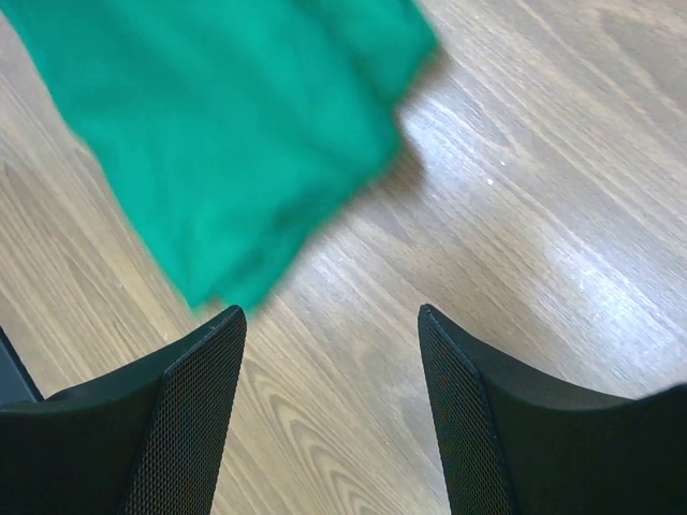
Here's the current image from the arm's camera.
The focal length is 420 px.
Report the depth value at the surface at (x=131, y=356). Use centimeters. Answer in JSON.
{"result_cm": 32.1}
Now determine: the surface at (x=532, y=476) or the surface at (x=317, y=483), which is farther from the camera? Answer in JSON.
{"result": "surface at (x=317, y=483)"}
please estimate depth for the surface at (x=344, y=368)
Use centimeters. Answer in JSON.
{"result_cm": 25.6}
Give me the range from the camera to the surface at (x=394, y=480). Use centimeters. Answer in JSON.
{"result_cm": 24.7}
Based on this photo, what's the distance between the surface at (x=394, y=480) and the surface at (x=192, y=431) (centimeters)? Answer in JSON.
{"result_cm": 18.3}
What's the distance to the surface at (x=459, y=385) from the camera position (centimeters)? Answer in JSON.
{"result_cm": 9.8}
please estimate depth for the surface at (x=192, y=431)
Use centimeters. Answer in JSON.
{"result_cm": 10.0}
